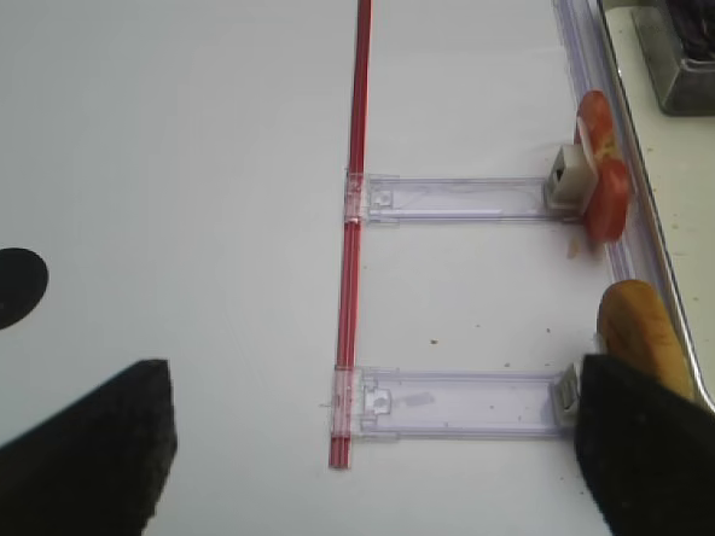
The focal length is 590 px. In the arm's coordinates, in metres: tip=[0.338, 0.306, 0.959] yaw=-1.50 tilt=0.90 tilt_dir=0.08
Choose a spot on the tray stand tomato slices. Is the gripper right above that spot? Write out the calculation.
Tray stand tomato slices: at (603, 181)
Going straight down, the gripper lands at: (376, 522)
Gap right in the picture ≈ 0.127 m
Gap up in the picture ≈ 0.165 m
Picture right, in the arm's axes = (cos(yaw), sin(yaw)) = (cos(-1.50), sin(-1.50)) = (0.071, -0.997)
Picture up, in the arm's axes = (-sin(yaw), cos(yaw)) = (0.997, 0.071)
Move = gap right × picture right + gap up × picture up = 0.127 × (0.071, -0.997) + 0.165 × (0.997, 0.071) = (0.174, -0.115) m
Goal = tip + move = (0.338, 0.306) + (0.174, -0.115) = (0.512, 0.191) m
Distance to move = √(0.174² + (-0.115)²) = 0.209 m
Lined up (within 0.02 m)? 0.209 ≥ 0.02, so no
